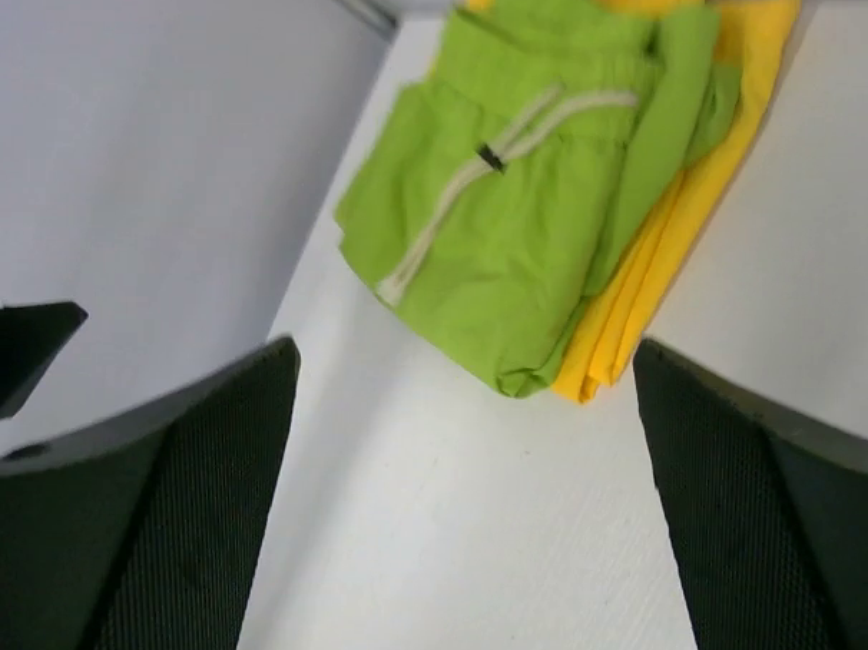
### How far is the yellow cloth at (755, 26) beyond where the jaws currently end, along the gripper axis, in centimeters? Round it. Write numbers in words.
twenty-five centimetres

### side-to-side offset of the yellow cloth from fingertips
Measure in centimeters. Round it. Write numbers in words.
sixteen centimetres right

